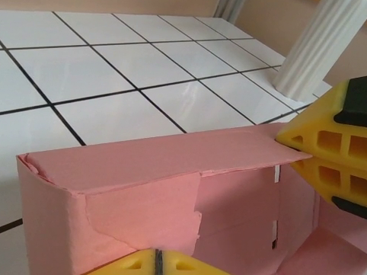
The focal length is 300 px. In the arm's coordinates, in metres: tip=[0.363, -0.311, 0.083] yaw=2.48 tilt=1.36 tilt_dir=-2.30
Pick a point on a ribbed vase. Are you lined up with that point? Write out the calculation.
Ribbed vase: pixel (327, 36)
Where the gripper would land, going straight down: (159, 265)
Offset right in the image ≈ 0.214 m
Offset up in the image ≈ 0.334 m
Image right, in the arm's axes = (cos(yaw), sin(yaw)) = (cos(2.48), sin(2.48)) = (-0.789, 0.614)
Image up, in the arm's axes = (-sin(yaw), cos(yaw)) = (-0.614, -0.789)
Move = offset right × image right + offset up × image up = 0.214 × (-0.789, 0.614) + 0.334 × (-0.614, -0.789) = (-0.374, -0.132) m
New position = tip + move = (0.363, -0.311) + (-0.374, -0.132) = (-0.011, -0.443) m
Distance to move = √((-0.374)² + (-0.132)²) = 0.397 m
Lined up (within 0.02 m)? 0.397 ≥ 0.02, so no
